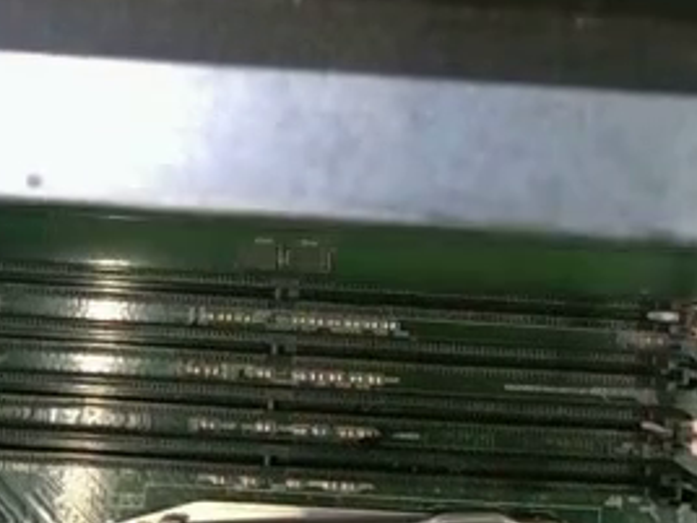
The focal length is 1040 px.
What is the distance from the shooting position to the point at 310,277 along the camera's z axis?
0.193m

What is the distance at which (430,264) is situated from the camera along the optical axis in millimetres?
193

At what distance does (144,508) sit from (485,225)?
16.2cm

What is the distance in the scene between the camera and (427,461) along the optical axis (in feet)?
0.628

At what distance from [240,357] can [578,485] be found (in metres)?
0.067

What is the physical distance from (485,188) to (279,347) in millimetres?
149

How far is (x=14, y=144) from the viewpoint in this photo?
0.152 feet

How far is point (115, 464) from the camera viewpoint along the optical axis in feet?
0.636

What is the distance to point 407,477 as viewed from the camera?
0.629 ft

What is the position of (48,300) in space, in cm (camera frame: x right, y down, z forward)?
(-5.5, 0.7, 19.4)

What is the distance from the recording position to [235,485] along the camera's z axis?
0.193 meters

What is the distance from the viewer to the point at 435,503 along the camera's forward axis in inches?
7.55

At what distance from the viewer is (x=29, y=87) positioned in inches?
1.82

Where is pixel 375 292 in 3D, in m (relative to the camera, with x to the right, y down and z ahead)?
(0.005, 0.006, 0.193)

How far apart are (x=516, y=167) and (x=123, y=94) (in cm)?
1.8

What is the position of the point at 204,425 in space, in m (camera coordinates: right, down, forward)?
(-0.026, 0.030, 0.193)
